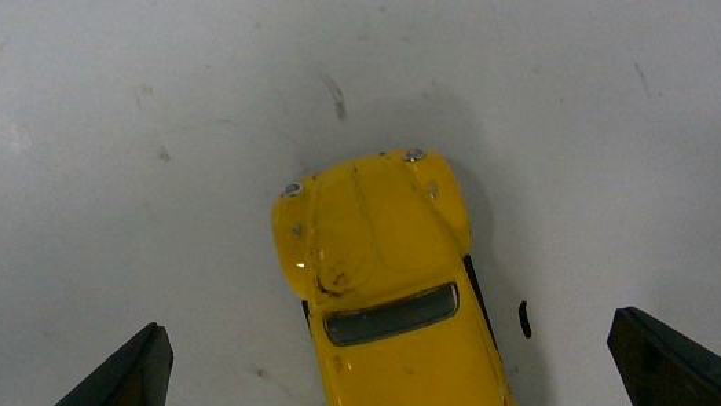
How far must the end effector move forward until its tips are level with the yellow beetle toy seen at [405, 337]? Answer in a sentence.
The remaining forward travel before the fingers are even with the yellow beetle toy seen at [405, 337] is 0.7 centimeters.
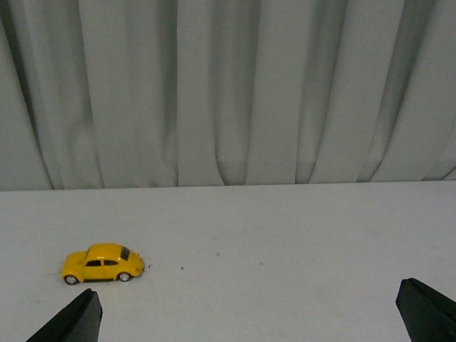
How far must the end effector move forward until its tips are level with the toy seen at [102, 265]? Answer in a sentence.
The remaining forward travel before the fingers are even with the toy seen at [102, 265] is 28.8 centimeters.
